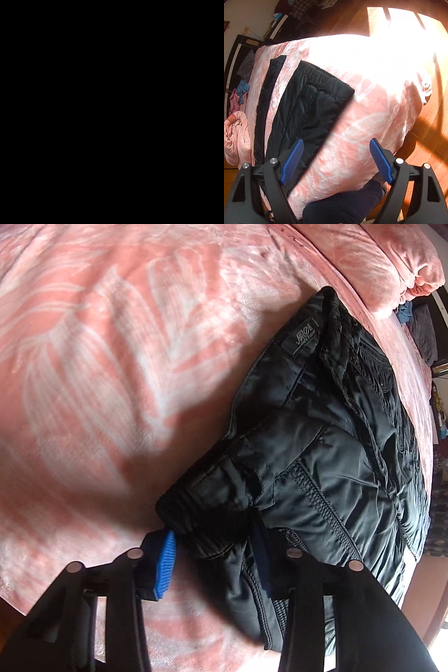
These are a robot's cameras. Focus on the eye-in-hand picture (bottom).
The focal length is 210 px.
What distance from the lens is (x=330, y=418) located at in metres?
0.154

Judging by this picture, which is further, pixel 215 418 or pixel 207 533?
pixel 215 418

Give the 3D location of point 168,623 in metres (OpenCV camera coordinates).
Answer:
(-0.032, 0.105, 0.092)

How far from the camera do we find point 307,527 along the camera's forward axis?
132 mm

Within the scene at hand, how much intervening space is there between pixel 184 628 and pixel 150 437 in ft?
0.392

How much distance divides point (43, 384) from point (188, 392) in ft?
0.278

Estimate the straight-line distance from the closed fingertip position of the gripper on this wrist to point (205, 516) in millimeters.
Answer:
30

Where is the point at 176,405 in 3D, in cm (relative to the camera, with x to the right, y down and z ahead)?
(-2.6, -2.4, 11.3)

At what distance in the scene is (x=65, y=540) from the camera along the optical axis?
7.6 cm

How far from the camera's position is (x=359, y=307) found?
1.006 ft

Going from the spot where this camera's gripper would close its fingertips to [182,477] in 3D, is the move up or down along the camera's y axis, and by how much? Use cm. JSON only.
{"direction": "up", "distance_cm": 2.6}

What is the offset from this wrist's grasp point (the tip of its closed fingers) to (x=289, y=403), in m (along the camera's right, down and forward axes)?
(0.052, -0.072, 0.011)

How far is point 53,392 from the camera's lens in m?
0.081

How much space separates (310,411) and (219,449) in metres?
0.080

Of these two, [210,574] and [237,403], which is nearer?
[210,574]

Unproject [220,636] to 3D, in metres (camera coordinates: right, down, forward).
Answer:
(0.000, 0.131, 0.104)

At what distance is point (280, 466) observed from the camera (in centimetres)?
12.0

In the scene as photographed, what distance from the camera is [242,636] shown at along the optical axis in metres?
0.111

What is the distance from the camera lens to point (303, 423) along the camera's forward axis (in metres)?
0.134

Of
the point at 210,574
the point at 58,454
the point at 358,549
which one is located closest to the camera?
the point at 58,454

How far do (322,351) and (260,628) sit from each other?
0.746 feet

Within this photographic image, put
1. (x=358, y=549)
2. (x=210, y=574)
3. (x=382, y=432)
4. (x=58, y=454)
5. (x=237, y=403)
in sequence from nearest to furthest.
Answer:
(x=58, y=454) → (x=210, y=574) → (x=237, y=403) → (x=358, y=549) → (x=382, y=432)

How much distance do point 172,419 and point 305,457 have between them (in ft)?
0.284

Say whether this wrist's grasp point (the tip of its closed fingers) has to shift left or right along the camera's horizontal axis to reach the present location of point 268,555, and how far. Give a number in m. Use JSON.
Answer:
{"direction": "right", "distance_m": 0.025}

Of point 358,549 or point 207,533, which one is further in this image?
point 358,549

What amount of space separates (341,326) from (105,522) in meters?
0.282

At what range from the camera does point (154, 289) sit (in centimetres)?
11.0
